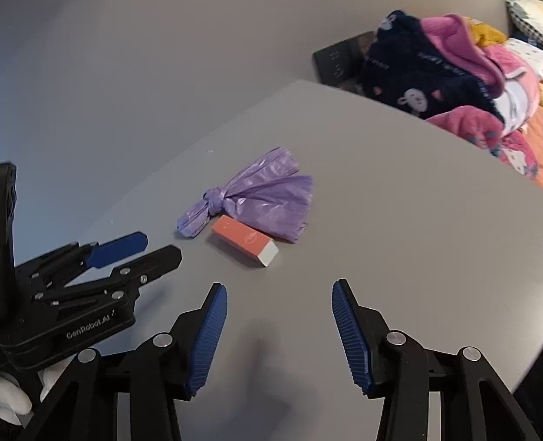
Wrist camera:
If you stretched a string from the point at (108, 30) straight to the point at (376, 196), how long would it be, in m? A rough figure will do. The distance is about 0.41 meters.
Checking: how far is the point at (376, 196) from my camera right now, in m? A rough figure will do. Estimated at 0.23 meters.
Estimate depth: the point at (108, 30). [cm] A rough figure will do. Looks like 25 centimeters.
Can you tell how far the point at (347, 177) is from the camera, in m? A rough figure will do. I'd say 0.26 meters.
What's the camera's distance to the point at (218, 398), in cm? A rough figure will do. Approximately 17 centimeters.
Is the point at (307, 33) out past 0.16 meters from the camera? Yes.
